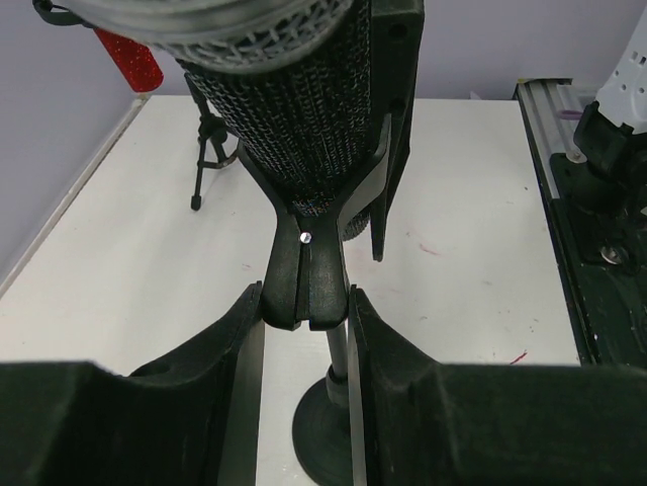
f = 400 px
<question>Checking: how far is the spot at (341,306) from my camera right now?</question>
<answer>Roughly 12.8 cm.</answer>
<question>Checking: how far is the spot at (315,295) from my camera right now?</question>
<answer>Roughly 12.9 cm.</answer>
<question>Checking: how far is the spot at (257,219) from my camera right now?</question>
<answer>Roughly 56.6 cm.</answer>
